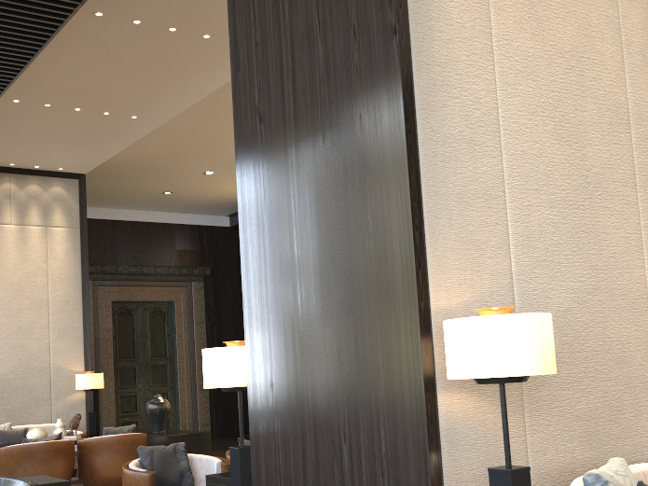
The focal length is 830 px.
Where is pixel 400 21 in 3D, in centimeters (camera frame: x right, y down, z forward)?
(30, -86, 329)

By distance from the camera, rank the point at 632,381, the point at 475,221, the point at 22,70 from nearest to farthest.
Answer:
the point at 475,221 < the point at 632,381 < the point at 22,70

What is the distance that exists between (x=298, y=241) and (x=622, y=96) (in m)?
1.78

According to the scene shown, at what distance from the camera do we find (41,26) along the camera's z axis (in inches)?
251

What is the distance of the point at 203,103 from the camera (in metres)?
9.80

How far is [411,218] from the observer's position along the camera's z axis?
3149 millimetres

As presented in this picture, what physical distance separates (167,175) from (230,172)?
1.01 m

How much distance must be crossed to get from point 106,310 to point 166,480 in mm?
9334

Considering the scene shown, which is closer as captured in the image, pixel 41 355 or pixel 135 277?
pixel 41 355

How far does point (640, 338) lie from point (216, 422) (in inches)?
501

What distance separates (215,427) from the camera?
51.6ft

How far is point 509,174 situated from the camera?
3567 mm

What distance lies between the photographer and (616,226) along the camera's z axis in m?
3.97

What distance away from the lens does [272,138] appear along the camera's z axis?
395 centimetres

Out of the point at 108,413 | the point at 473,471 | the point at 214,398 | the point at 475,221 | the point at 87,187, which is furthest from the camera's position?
the point at 214,398

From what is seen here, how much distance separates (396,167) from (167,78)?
563 centimetres

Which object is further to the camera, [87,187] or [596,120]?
[87,187]

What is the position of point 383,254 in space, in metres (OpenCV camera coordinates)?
(0.23, 0.05, 3.27)

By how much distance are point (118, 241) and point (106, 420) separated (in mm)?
3280

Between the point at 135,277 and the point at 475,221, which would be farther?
the point at 135,277

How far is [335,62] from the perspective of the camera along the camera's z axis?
11.7 feet

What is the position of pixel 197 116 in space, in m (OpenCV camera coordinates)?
(-1.57, -1.56, 10.26)

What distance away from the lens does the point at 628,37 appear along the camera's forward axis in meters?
4.27
